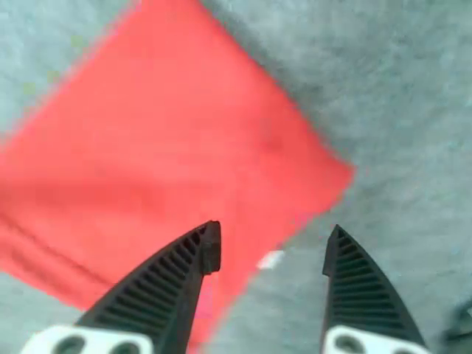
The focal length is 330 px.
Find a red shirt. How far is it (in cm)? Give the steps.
Pixel: (154, 161)
Edge pixels: (51, 294), (267, 75)
Size in the image = √((267 − 51)² + (294 − 75)²) = 308 px
True size ≈ 19.7 cm
Depth = focal length × true size / size in the image = 330 × 19.7 / 308 = 21.1 cm
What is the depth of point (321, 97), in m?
0.189
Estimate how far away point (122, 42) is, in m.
0.188
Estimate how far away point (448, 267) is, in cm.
20.7
